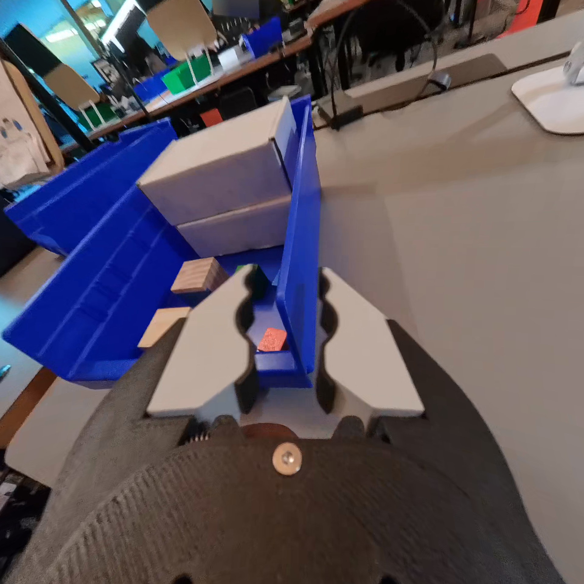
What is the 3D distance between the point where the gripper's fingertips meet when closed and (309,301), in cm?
2.8

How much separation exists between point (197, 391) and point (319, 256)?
0.698 ft

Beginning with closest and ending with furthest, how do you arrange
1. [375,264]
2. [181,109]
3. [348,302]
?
1. [348,302]
2. [375,264]
3. [181,109]

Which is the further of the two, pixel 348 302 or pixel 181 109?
pixel 181 109

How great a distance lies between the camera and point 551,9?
1239 mm

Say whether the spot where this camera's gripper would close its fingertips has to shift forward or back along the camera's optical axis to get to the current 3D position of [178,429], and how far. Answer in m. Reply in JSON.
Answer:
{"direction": "back", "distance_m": 0.094}

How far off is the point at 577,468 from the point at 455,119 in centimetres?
39.3

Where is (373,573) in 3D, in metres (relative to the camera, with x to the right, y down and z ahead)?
(0.012, 0.043, 0.037)

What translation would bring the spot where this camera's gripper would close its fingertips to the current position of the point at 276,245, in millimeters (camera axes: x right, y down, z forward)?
(-18, -40, 135)

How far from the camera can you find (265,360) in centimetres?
14.5

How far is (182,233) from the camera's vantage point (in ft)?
0.956

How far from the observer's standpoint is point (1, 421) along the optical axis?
259mm

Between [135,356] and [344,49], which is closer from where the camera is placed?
[135,356]

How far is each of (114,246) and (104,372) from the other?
121 millimetres

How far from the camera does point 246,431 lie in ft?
0.572

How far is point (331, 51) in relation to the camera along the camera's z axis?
7.670 feet

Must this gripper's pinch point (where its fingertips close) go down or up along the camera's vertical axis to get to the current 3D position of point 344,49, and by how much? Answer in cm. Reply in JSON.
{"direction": "up", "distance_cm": 148.8}

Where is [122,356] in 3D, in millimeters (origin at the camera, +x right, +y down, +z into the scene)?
(-155, 59, 224)

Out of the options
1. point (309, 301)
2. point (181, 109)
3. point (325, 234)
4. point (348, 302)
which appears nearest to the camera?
point (348, 302)

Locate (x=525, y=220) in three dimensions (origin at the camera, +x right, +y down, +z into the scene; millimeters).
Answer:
(196, -60, 206)

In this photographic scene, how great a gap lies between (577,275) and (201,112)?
86.43 inches

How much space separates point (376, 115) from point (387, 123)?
0.045 m

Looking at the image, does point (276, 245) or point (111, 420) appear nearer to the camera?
point (111, 420)

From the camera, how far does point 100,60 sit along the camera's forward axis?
2.440 meters

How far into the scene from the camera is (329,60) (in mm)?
2590

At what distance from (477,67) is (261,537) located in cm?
63.1

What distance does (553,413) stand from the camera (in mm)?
131
